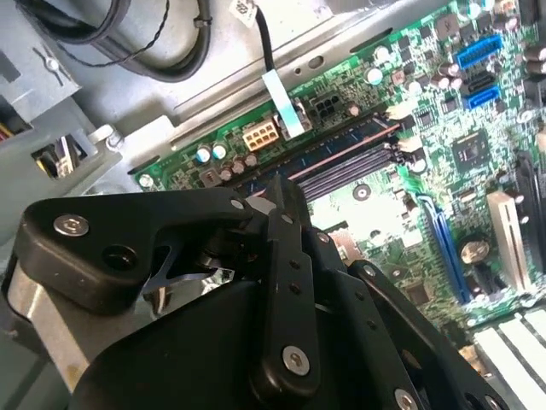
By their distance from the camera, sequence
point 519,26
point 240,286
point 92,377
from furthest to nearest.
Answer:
point 519,26, point 240,286, point 92,377

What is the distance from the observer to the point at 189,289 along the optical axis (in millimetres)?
251

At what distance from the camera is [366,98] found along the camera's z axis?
0.195 m

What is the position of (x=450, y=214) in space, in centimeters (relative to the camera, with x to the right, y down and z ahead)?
(12.4, 0.7, 23.3)

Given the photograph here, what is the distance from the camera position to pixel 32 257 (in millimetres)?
64

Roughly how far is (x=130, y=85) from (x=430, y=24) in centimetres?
17.3

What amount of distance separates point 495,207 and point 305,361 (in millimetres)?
213

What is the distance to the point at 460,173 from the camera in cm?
21.8

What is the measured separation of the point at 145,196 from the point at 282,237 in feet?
0.137

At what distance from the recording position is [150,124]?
0.201 m

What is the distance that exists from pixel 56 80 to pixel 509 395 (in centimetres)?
33.4

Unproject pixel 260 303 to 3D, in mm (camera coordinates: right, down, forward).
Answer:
(-3, 23, 78)

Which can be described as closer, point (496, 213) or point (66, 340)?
point (66, 340)

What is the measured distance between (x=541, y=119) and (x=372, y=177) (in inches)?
4.18

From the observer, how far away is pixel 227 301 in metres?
0.079

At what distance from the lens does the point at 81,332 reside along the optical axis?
0.202ft

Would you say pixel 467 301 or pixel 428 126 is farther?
pixel 467 301

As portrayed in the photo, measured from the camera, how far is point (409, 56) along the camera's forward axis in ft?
0.608

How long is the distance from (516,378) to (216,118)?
0.911ft

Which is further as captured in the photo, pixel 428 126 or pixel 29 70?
pixel 428 126

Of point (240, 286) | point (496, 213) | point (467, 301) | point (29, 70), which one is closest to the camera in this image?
point (240, 286)

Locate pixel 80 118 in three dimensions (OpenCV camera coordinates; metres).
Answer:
(-0.110, -0.049, 0.192)

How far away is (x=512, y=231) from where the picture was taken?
0.223 metres
